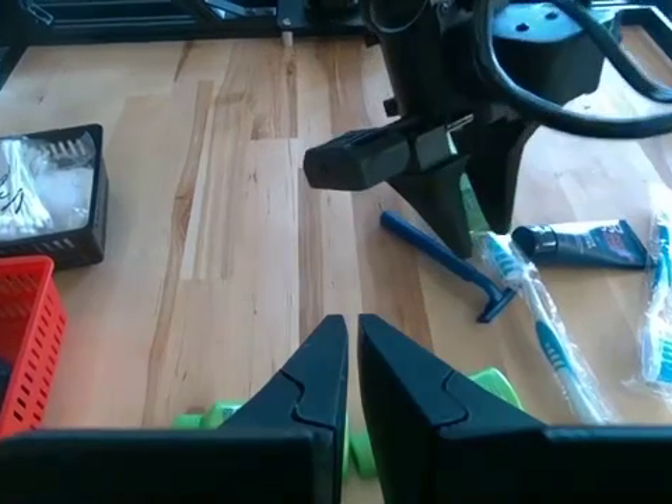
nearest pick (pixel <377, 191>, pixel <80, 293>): pixel <80, 293>
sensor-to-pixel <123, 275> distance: 12.7 inches
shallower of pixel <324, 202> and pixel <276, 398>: pixel <276, 398>
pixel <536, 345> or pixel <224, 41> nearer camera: pixel <536, 345>
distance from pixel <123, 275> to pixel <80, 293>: 1.2 inches
